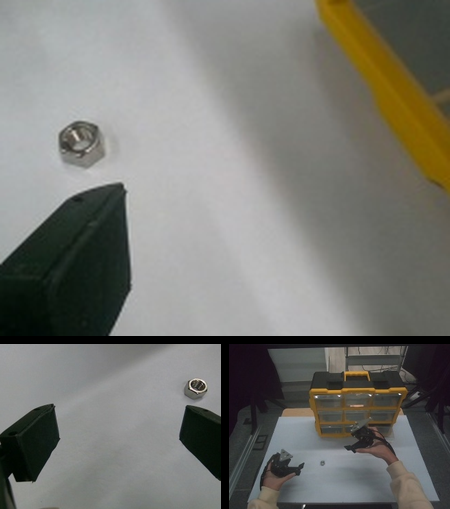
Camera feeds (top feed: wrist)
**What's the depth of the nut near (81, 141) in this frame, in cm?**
25.7 centimetres.

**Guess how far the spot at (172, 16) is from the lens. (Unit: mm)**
304 millimetres.

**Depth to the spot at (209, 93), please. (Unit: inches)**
10.8 inches.

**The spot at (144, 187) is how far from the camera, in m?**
0.246 metres.

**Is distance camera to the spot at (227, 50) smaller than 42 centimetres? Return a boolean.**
True

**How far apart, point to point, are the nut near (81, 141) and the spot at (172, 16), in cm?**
10.4 centimetres.

